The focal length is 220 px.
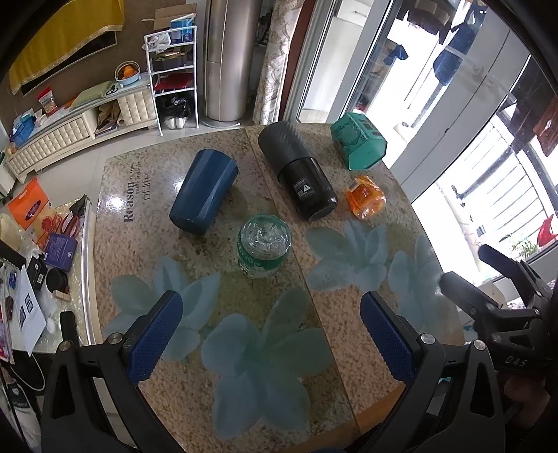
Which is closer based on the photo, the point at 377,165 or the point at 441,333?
the point at 441,333

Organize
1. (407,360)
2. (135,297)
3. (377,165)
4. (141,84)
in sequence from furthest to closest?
1. (141,84)
2. (377,165)
3. (135,297)
4. (407,360)

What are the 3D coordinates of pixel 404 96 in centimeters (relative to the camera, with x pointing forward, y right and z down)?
(168.1, 142.2, -149.0)

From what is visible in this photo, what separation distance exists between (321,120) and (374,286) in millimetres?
1735

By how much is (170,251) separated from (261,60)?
1519mm

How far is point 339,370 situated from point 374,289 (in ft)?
0.47

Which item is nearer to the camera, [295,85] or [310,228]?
[310,228]

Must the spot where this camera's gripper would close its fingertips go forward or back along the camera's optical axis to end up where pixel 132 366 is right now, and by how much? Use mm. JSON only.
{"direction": "back", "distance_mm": 77}

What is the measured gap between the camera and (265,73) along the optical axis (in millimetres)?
1151

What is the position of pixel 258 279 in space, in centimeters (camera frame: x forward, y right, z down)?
(29.8, -2.2, 6.7)

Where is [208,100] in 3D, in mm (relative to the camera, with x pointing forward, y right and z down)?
(1340, -502, -994)

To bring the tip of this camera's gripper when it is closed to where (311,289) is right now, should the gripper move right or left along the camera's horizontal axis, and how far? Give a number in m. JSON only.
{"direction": "right", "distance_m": 0.055}

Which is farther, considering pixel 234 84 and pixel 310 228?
pixel 234 84

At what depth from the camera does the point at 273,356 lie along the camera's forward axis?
25.2 cm

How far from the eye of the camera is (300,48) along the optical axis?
3.461 ft

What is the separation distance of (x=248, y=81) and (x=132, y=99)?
888 millimetres

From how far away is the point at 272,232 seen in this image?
0.809 ft

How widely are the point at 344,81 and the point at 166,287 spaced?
115.7 cm

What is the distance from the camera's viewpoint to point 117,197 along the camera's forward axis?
0.31m

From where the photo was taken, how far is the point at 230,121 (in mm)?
1517

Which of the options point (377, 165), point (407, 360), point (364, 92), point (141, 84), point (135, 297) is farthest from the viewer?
point (364, 92)

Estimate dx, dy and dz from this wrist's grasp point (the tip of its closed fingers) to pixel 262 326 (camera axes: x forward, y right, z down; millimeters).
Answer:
(138, -16, 93)

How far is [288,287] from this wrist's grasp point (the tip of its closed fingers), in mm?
176

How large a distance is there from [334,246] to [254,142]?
0.870 ft

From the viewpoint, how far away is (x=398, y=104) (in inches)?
66.59

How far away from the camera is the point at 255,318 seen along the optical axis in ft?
0.89

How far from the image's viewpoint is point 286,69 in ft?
3.94
